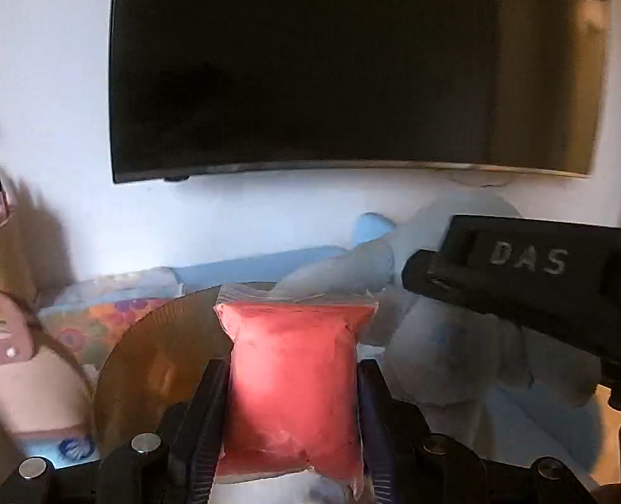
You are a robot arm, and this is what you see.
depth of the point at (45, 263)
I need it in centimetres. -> Close to 41.7 centimetres.
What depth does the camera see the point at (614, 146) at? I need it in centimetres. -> It's about 97.1 centimetres away.
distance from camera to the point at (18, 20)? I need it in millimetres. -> Its depth is about 280 millimetres.
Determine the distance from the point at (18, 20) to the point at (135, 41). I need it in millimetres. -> Straight line: 178 millimetres.
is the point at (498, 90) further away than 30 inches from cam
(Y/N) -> N
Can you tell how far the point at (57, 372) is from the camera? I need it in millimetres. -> I'd say 184 millimetres.
